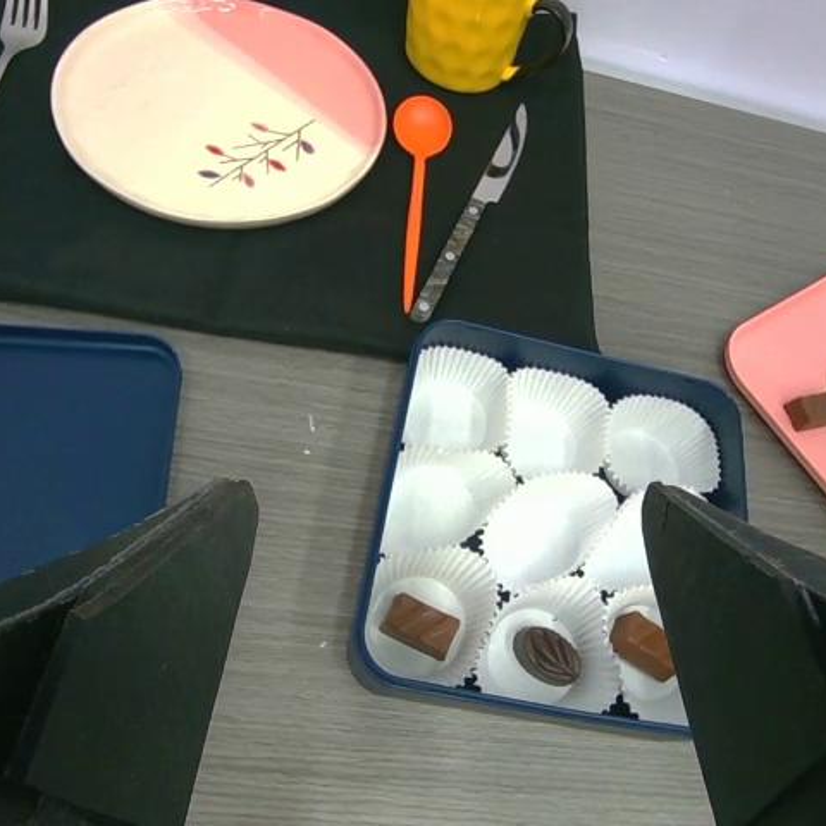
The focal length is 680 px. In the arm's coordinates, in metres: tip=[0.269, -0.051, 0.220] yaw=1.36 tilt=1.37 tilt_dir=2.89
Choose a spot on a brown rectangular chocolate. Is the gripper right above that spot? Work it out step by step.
Brown rectangular chocolate: at (413, 623)
Where the gripper would land: (373, 632)
Gap right in the image: about 0.022 m
Gap up in the image: about 0.011 m
Image right, in the arm's axes = (cos(yaw), sin(yaw)) = (cos(1.36), sin(1.36)) = (0.209, 0.978)
Image up, in the arm's axes = (-sin(yaw), cos(yaw)) = (-0.978, 0.209)
Move = gap right * image right + gap up * image up = 0.022 * (0.209, 0.978) + 0.011 * (-0.978, 0.209) = (-0.006, 0.024) m
Target = tip + move = (0.269, -0.051) + (-0.006, 0.024) = (0.263, -0.027) m
Distance to move = sqrt((-0.006)^2 + 0.024^2) = 0.025 m
Lined up (within 0.02 m)? 0.025 >= 0.02, so no
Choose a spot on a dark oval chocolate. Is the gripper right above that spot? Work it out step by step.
Dark oval chocolate: at (548, 654)
Where the gripper would land: (373, 632)
Gap right in the image: about 0.088 m
Gap up in the image: about -0.002 m
Image right, in the arm's axes = (cos(yaw), sin(yaw)) = (cos(1.36), sin(1.36)) = (0.209, 0.978)
Image up, in the arm's axes = (-sin(yaw), cos(yaw)) = (-0.978, 0.209)
Move = gap right * image right + gap up * image up = 0.088 * (0.209, 0.978) + (-0.002) * (-0.978, 0.209) = (0.020, 0.086) m
Target = tip + move = (0.269, -0.051) + (0.020, 0.086) = (0.289, 0.035) m
Distance to move = sqrt(0.020^2 + 0.086^2) = 0.088 m
Lined up (within 0.02 m)? 0.088 >= 0.02, so no
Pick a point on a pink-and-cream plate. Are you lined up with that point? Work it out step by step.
Pink-and-cream plate: at (217, 112)
Where the gripper would land: (373, 632)
Gap right in the image: about -0.119 m
Gap up in the image: about 0.330 m
Image right, in the arm's axes = (cos(yaw), sin(yaw)) = (cos(1.36), sin(1.36)) = (0.209, 0.978)
Image up, in the arm's axes = (-sin(yaw), cos(yaw)) = (-0.978, 0.209)
Move = gap right * image right + gap up * image up = -0.119 * (0.209, 0.978) + 0.330 * (-0.978, 0.209) = (-0.348, -0.047) m
Target = tip + move = (0.269, -0.051) + (-0.348, -0.047) = (-0.079, -0.098) m
Distance to move = sqrt((-0.348)^2 + (-0.047)^2) = 0.351 m
Lined up (within 0.02 m)? 0.351 >= 0.02, so no
